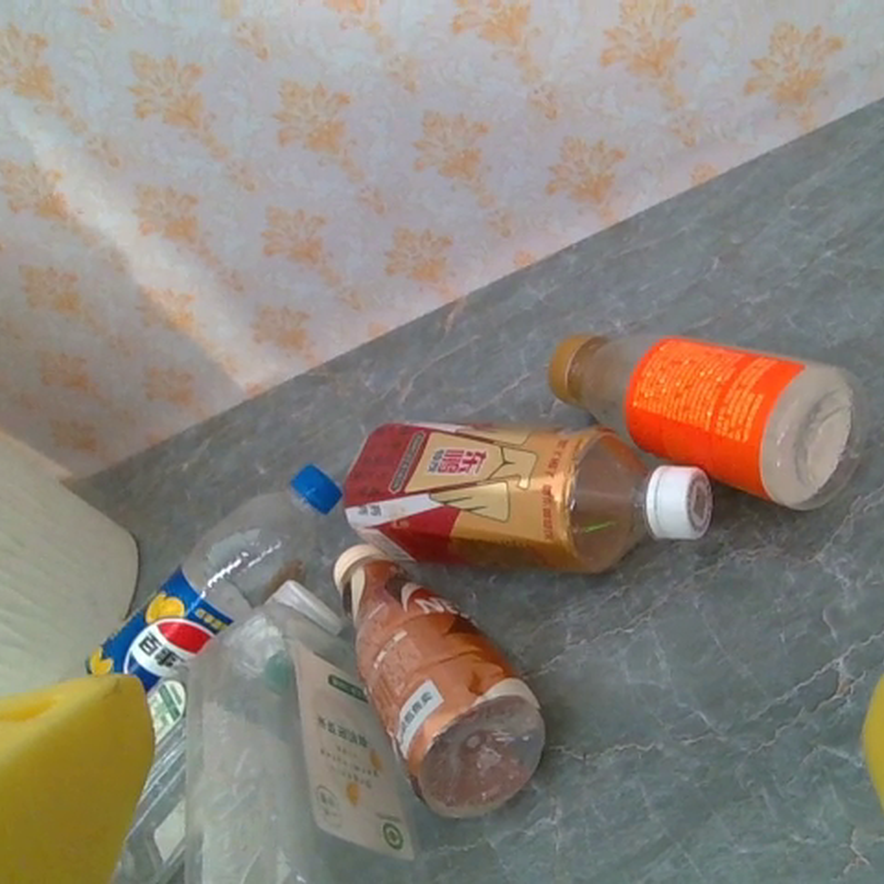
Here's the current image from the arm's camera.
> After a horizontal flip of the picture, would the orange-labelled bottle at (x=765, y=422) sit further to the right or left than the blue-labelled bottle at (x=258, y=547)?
left
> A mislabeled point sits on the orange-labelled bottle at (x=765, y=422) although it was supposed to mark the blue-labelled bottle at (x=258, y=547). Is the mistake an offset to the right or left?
right
